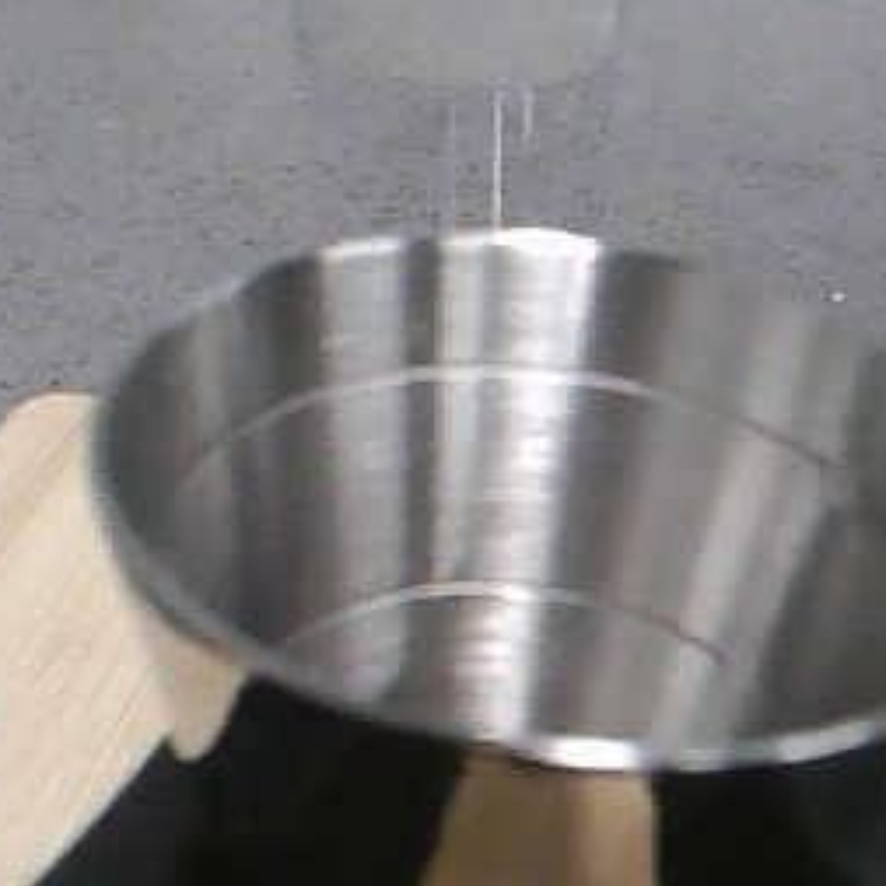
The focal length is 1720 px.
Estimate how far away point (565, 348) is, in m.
0.111
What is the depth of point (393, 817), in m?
0.071
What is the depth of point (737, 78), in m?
0.555
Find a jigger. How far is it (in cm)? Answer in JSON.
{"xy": [523, 527], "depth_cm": 11.4}
